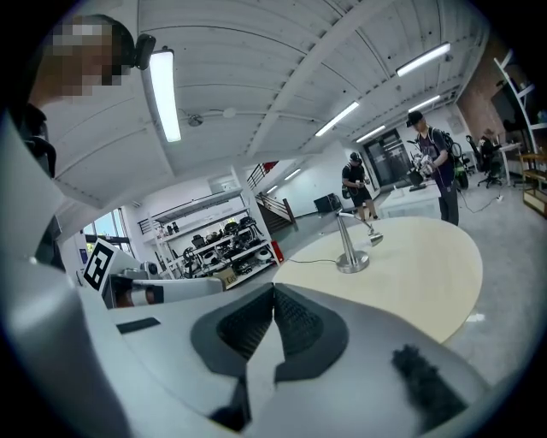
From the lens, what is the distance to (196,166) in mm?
2652

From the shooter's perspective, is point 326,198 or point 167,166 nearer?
point 167,166

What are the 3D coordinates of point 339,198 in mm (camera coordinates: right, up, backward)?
(2584, 890, -4868)

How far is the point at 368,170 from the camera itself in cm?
490.1

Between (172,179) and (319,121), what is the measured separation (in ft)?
12.46

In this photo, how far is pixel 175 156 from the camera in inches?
81.11

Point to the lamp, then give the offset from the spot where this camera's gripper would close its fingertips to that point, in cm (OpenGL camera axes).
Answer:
(348, 245), offset (31.7, -5.9, -39.7)

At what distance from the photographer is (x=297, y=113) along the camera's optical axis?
92.09 inches

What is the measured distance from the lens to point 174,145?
1.80 m

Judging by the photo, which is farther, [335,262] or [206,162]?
[206,162]

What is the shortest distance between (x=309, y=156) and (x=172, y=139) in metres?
4.65

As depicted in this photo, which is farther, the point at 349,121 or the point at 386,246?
the point at 349,121

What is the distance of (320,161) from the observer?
488.3 cm

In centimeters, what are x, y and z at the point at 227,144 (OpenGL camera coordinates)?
(-109.7, 172.3, -257.3)

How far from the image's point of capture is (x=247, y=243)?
2677 millimetres

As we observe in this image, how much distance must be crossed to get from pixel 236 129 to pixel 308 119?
172.3cm

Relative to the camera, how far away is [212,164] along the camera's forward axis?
9.399ft

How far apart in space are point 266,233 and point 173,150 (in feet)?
8.75
